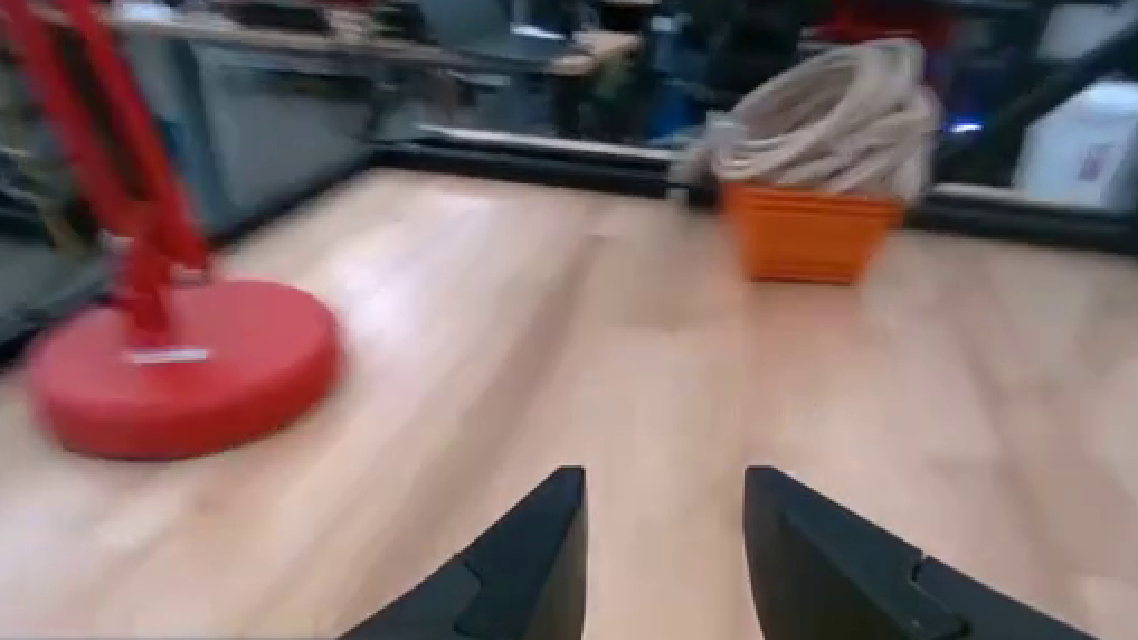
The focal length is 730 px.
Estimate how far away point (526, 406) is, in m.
0.39
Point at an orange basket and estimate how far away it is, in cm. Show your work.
Location: (810, 233)
Edges: (735, 230), (880, 243)
Apparent size = sqrt((880 - 735)^2 + (243 - 230)^2) = 146 px
Real size: about 10.4 cm
Depth = focal length * real size / apparent size = 730 * 10.4 / 146 = 52.0 cm
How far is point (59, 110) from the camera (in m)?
0.32
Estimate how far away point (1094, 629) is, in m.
0.28
